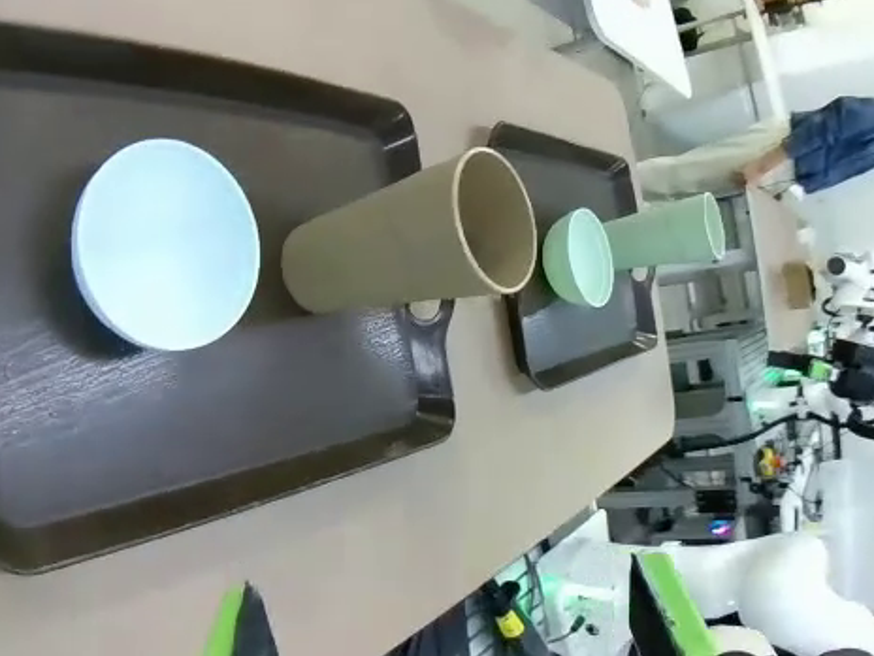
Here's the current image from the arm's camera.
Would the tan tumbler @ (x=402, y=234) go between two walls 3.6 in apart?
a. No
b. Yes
b.
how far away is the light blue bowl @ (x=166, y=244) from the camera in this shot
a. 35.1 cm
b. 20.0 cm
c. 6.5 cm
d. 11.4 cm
a.
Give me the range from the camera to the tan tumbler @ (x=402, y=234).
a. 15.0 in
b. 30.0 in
a.
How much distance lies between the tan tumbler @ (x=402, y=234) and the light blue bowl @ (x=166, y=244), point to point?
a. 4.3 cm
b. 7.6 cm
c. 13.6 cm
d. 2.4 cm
c.
